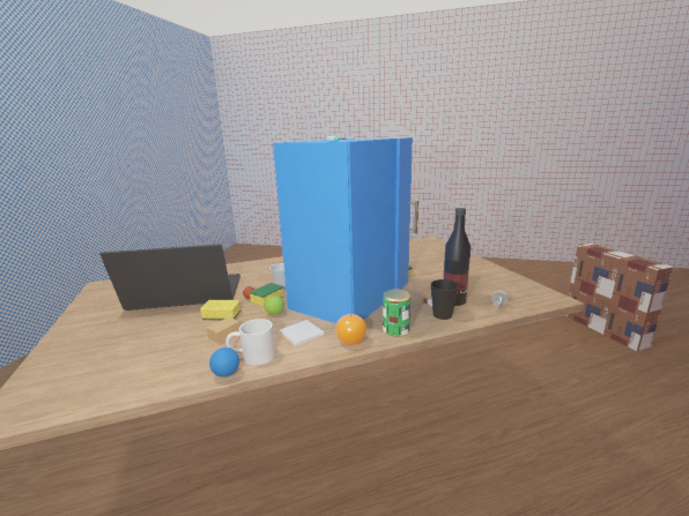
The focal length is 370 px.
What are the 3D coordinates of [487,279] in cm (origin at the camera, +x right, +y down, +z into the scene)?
(52.0, 8.0, 133.9)

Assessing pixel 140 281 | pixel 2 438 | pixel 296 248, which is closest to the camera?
pixel 2 438

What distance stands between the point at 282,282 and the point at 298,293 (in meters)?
0.199

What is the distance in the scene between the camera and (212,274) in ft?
3.812

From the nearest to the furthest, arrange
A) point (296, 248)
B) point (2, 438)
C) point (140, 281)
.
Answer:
1. point (2, 438)
2. point (296, 248)
3. point (140, 281)

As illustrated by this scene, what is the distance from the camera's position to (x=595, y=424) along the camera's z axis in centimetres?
182.1

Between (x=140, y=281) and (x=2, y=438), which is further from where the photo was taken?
(x=140, y=281)

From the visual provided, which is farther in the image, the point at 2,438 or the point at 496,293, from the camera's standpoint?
the point at 496,293

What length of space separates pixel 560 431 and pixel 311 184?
1.742m

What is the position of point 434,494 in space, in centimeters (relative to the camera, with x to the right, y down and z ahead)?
(36.4, 96.5, 149.5)

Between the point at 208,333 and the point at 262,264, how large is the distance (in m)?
0.593

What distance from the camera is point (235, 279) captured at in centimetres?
138.0

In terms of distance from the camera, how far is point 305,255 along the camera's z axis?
105.3 cm

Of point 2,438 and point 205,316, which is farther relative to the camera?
point 205,316

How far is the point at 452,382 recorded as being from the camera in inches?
84.69

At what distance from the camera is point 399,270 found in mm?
1228

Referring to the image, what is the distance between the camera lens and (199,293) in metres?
1.195

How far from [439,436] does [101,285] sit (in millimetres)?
1626

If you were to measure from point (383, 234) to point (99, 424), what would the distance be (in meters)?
0.818

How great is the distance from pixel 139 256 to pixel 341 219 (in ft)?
2.054

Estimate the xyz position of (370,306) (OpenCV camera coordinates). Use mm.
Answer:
(78, 146, 1104)

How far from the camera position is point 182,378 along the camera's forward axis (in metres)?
0.847

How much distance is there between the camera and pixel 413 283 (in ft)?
4.362
